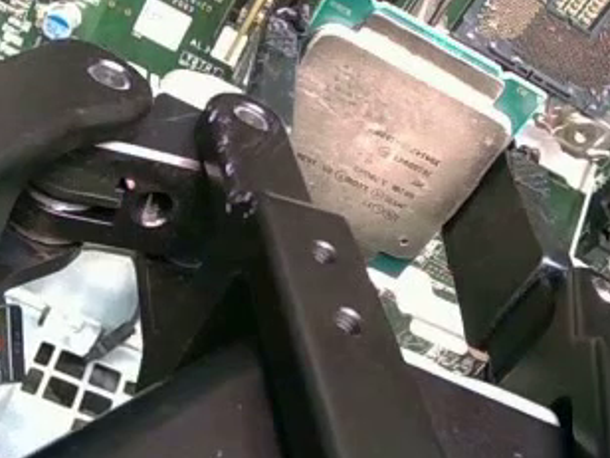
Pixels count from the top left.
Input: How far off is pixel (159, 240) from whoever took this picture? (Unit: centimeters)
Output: That's 11.3 cm.
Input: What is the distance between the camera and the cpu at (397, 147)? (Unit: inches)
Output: It's roughly 5.8 in from the lens.
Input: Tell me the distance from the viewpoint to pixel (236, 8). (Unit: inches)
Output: Close to 8.3 in.
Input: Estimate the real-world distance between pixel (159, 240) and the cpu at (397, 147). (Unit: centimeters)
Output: Just about 5.3 cm.
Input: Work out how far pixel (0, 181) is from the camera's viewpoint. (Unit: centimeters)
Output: Maybe 8.7 cm.
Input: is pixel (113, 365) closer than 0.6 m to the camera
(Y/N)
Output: Y
